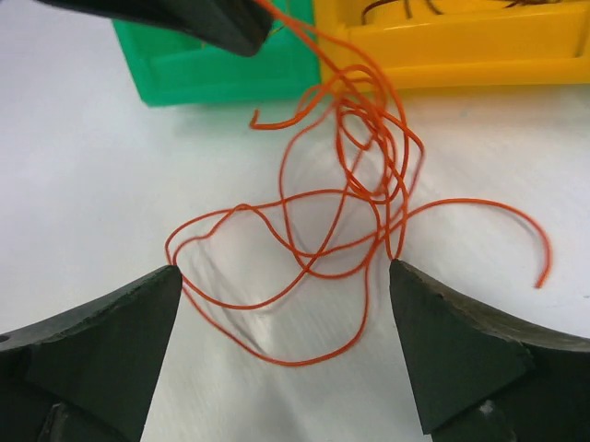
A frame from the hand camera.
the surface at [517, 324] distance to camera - 0.082 metres
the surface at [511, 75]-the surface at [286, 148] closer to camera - the surface at [511, 75]
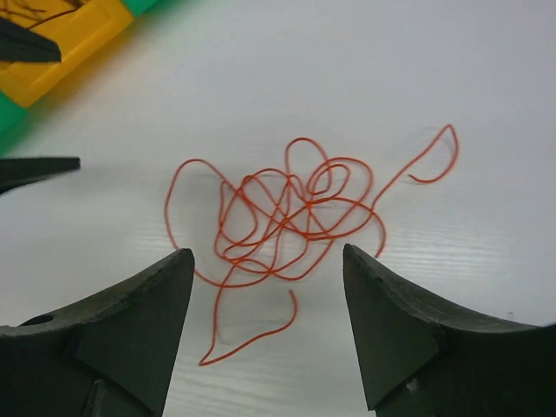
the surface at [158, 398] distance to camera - 0.106 metres
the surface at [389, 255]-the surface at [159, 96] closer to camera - the surface at [389, 255]
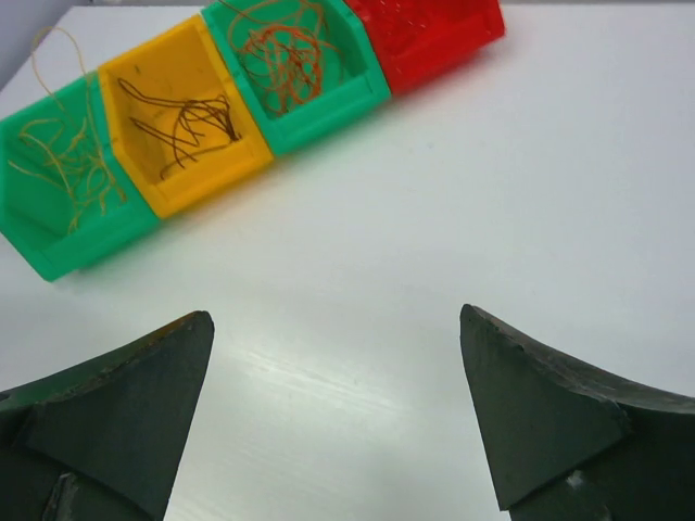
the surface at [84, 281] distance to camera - 0.414 metres
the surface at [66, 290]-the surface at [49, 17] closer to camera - the surface at [66, 290]
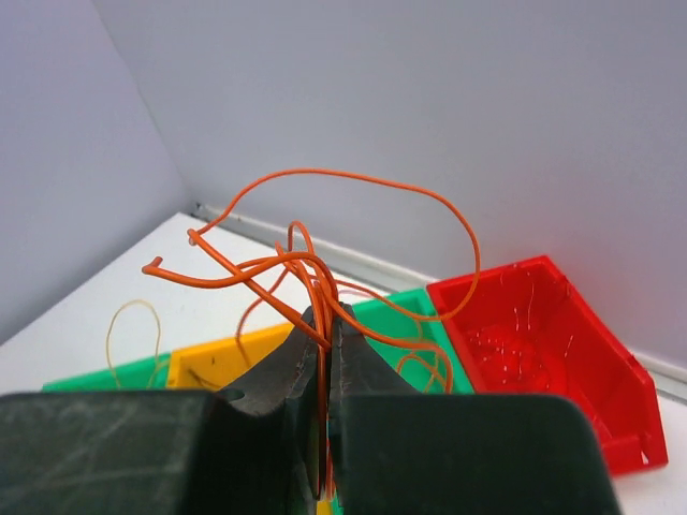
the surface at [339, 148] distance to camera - 0.455 metres
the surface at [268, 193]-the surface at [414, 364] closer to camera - the surface at [414, 364]
